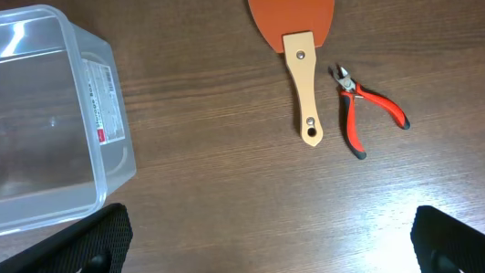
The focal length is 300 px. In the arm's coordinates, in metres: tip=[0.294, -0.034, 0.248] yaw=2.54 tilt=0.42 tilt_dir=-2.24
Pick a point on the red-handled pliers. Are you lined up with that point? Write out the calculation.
Red-handled pliers: at (353, 88)
Going straight down, the gripper lands at: (262, 136)
Gap right in the image ≈ 0.106 m
Gap up in the image ≈ 0.058 m
Image right, in the arm's axes = (cos(yaw), sin(yaw)) = (cos(2.54), sin(2.54)) = (-0.824, 0.566)
Image up, in the arm's axes = (-sin(yaw), cos(yaw)) = (-0.566, -0.824)
Move = gap right × image right + gap up × image up = 0.106 × (-0.824, 0.566) + 0.058 × (-0.566, -0.824) = (-0.120, 0.012) m
Goal = tip + move = (0.294, -0.034) + (-0.120, 0.012) = (0.174, -0.022) m
Length of the move = √((-0.120)² + 0.012²) = 0.121 m
Lined up (within 0.02 m)? 0.121 ≥ 0.02, so no
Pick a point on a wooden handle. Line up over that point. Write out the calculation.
Wooden handle: at (298, 44)
Going straight down, the gripper lands at: (262, 136)
Gap right in the image ≈ 0.041 m
Gap up in the image ≈ 0.107 m
Image right, in the arm's axes = (cos(yaw), sin(yaw)) = (cos(2.54), sin(2.54)) = (-0.824, 0.566)
Image up, in the arm's axes = (-sin(yaw), cos(yaw)) = (-0.566, -0.824)
Move = gap right × image right + gap up × image up = 0.041 × (-0.824, 0.566) + 0.107 × (-0.566, -0.824) = (-0.094, -0.065) m
Goal = tip + move = (0.294, -0.034) + (-0.094, -0.065) = (0.200, -0.099) m
Length of the move = √((-0.094)² + (-0.065)²) = 0.114 m
Lined up already (within 0.02 m)? 0.114 ≥ 0.02, so no
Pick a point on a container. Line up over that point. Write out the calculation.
Container: at (56, 161)
Going straight down, the gripper lands at: (262, 136)
Gap right in the image ≈ -0.245 m
Gap up in the image ≈ -0.031 m
Image right, in the arm's axes = (cos(yaw), sin(yaw)) = (cos(2.54), sin(2.54)) = (-0.824, 0.566)
Image up, in the arm's axes = (-sin(yaw), cos(yaw)) = (-0.566, -0.824)
Move = gap right × image right + gap up × image up = -0.245 × (-0.824, 0.566) + (-0.031) × (-0.566, -0.824) = (0.219, -0.113) m
Goal = tip + move = (0.294, -0.034) + (0.219, -0.113) = (0.513, -0.147) m
Length of the move = √(0.219² + (-0.113)²) = 0.246 m
Lined up already (within 0.02 m)? 0.246 ≥ 0.02, so no
